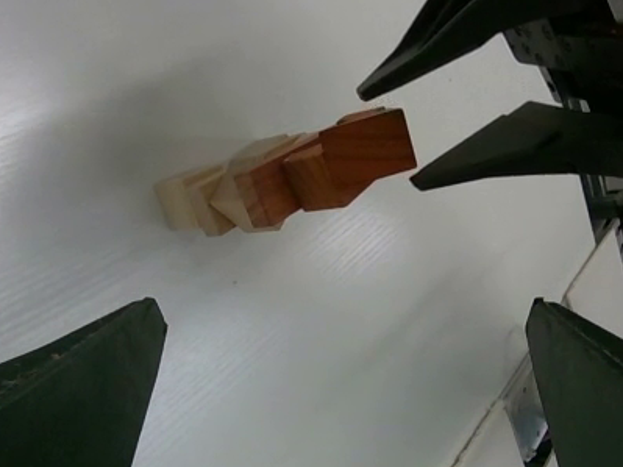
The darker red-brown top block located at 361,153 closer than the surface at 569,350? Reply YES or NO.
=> NO
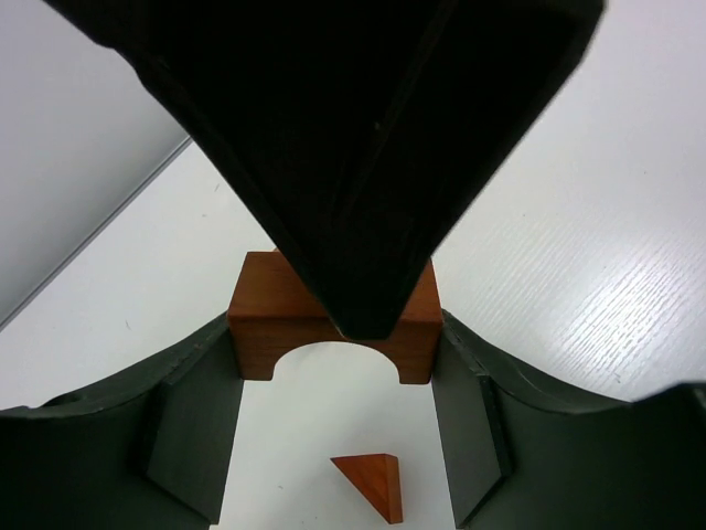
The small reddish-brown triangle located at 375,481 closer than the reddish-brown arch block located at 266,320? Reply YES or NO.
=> NO
